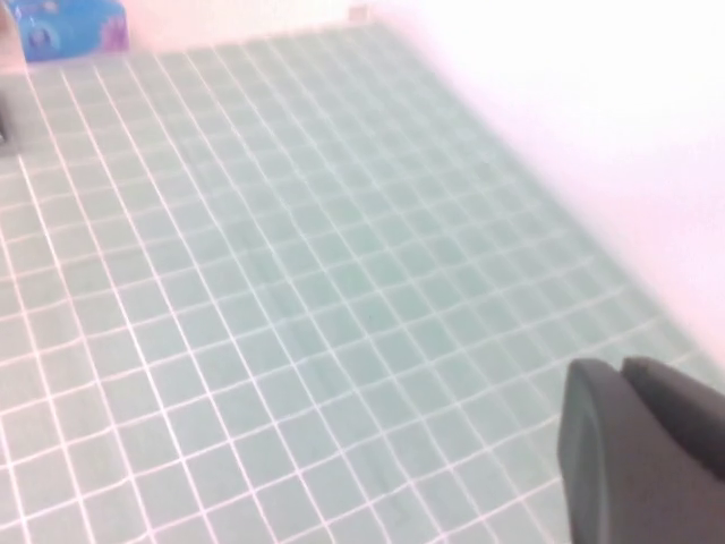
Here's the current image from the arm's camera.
<question>closer to camera: pixel (x=418, y=107) or pixel (x=457, y=254)?</question>
<answer>Pixel (x=457, y=254)</answer>
<question>What is the depth value of pixel (x=591, y=339)?</question>
<answer>Approximately 74.9 centimetres</answer>
<question>Which of pixel (x=150, y=350) and the blue box seen at (x=68, y=25) is the camera farther from?</question>
<answer>The blue box seen at (x=68, y=25)</answer>
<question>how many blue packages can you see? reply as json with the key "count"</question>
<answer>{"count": 1}</answer>
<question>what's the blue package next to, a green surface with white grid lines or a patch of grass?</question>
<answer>the green gridded surface</answer>
<question>Give me the depth of pixel (x=445, y=237).</question>
<answer>Approximately 82.6 centimetres</answer>
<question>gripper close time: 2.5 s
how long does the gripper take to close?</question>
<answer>the gripper takes 2.5 s to close.</answer>
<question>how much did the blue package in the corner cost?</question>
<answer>i can't tell what it cost from a photo.</answer>
